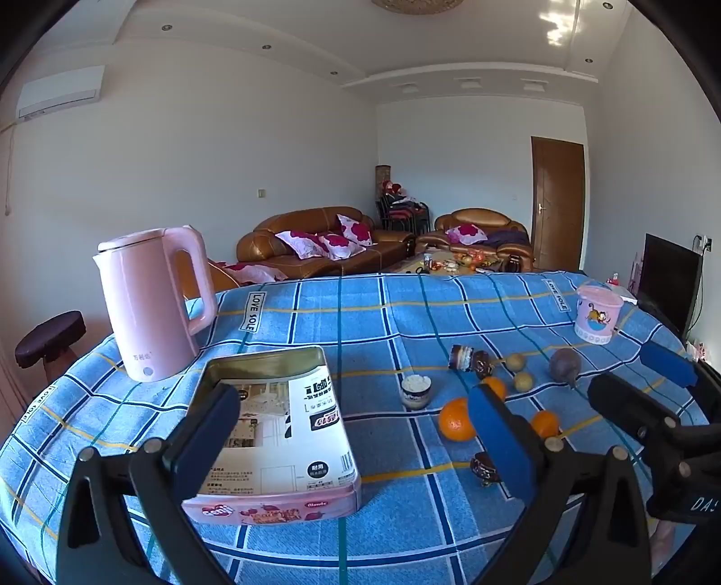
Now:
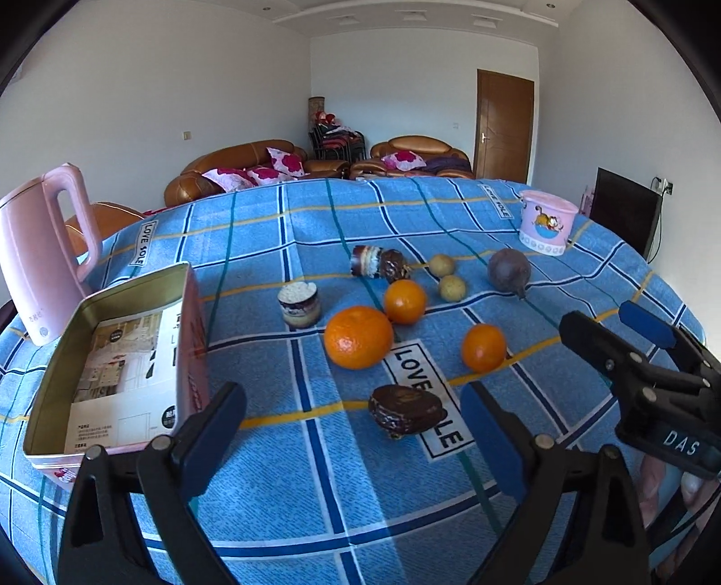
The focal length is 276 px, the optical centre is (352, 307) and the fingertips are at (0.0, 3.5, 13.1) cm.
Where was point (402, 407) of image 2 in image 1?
[493, 465]
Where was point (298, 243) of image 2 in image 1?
[401, 335]
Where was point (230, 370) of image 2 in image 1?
[365, 438]
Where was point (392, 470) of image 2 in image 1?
[483, 505]
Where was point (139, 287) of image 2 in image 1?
[270, 359]
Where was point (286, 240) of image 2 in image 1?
[391, 332]
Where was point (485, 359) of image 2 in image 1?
[544, 434]
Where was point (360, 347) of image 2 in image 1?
[466, 427]
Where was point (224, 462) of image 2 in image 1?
[367, 503]
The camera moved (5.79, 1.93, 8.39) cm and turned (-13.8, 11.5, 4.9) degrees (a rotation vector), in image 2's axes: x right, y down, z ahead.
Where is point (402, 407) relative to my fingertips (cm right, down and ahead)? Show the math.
In image 1: (493, 465)
Lens distortion: too large to triangulate
Depth: about 13.5 cm
Right of the camera: about 2.6 cm
Down from the camera: about 5.2 cm
Offset = (right, down, depth) - fingertips = (2.6, 5.2, 13.5) - (0.0, 3.5, 13.1) = (2.6, 1.7, 0.4) cm
Is that point where the fingertips would close? maybe
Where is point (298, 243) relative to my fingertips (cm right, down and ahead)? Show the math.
In image 1: (401, 335)
Lens distortion: too large to triangulate
Depth: about 33.6 cm
Right of the camera: about -6.9 cm
Down from the camera: about -8.1 cm
Offset = (right, down, depth) - fingertips = (-6.9, -8.1, 33.6) - (0.0, 3.5, 13.1) = (-6.9, -11.6, 20.5) cm
Is that point where the fingertips would close? no
